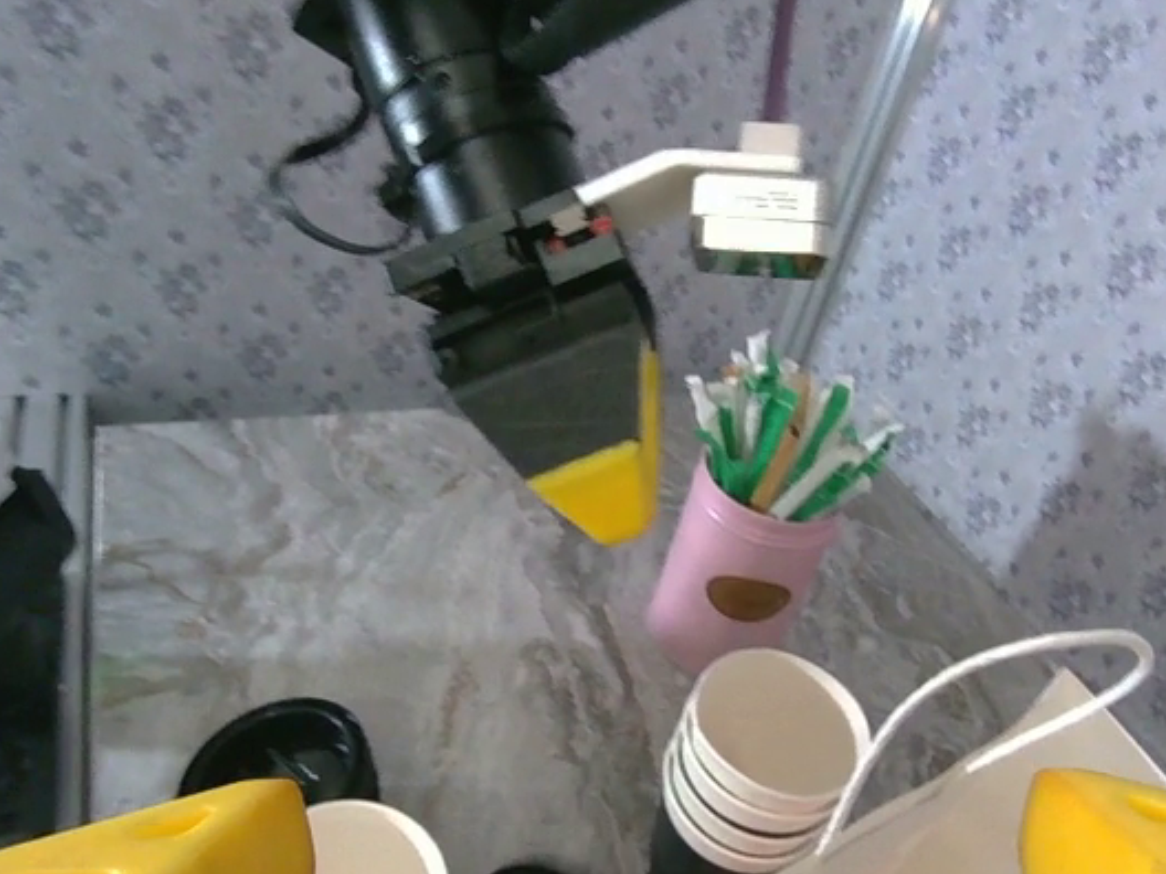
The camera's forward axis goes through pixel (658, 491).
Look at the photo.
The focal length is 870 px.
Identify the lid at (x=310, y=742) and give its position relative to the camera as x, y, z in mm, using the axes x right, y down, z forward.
(-182, 132, 449)

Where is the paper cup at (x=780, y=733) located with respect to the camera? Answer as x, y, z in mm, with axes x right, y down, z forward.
(65, 130, 461)

